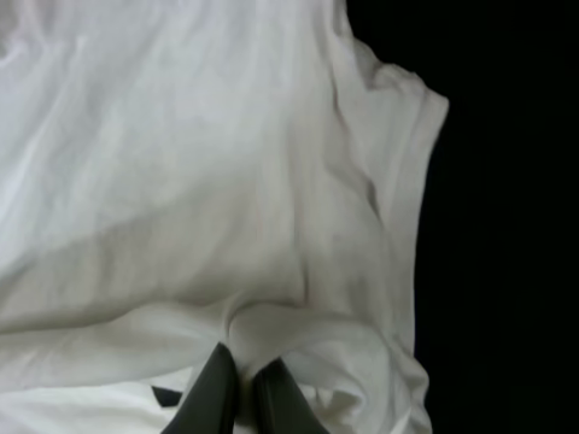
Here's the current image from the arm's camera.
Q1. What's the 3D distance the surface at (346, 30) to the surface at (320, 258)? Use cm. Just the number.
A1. 12.3

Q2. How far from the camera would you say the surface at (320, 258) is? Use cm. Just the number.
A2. 22.0

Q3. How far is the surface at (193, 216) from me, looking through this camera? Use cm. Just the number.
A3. 23.7

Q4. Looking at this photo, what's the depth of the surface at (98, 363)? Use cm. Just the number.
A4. 23.2

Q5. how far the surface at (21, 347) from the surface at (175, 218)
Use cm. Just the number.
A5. 14.7

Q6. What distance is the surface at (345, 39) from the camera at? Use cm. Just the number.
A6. 21.0

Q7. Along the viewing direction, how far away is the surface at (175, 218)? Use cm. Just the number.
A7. 23.9

